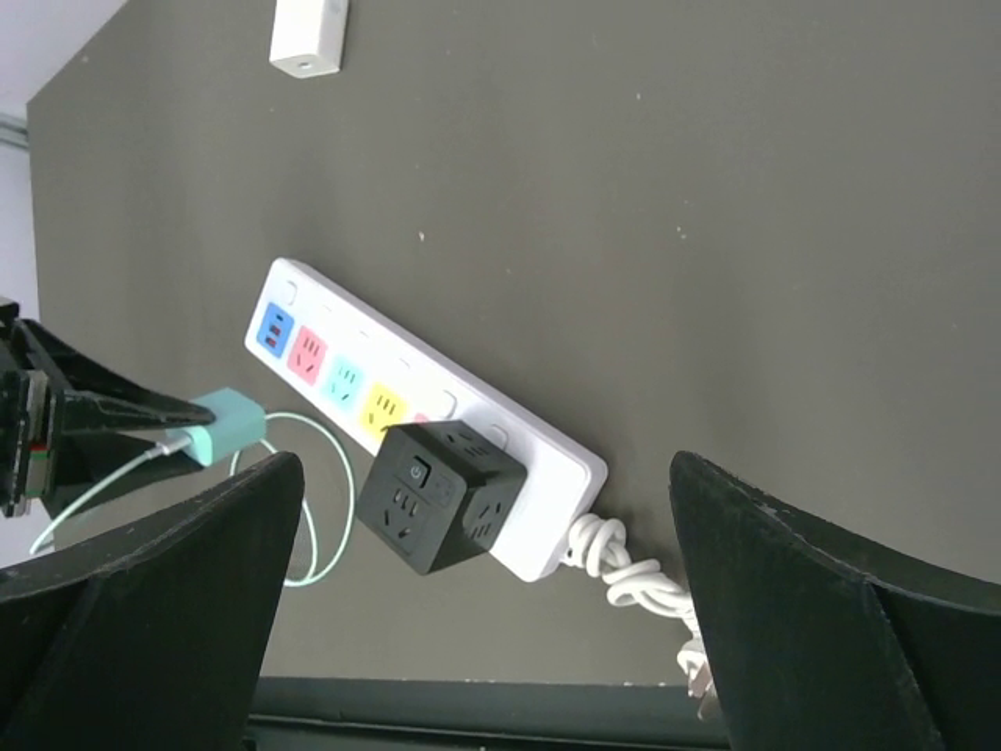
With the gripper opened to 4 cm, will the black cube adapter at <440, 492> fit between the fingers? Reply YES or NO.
NO.
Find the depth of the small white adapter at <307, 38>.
Approx. 46.4 cm.
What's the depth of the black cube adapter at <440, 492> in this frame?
Approx. 30.6 cm.
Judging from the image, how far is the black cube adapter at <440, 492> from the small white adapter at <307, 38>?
Approx. 37.3 cm.
